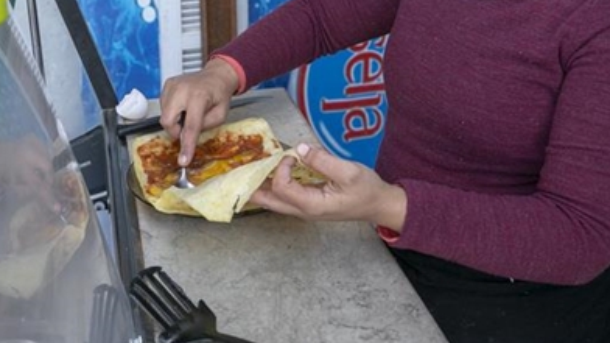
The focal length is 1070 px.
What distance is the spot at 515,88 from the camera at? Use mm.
1267
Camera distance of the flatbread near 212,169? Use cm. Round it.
136
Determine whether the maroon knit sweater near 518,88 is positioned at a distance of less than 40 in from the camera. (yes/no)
No
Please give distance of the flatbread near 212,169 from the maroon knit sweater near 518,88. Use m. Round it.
0.39
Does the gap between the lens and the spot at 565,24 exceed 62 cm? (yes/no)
Yes
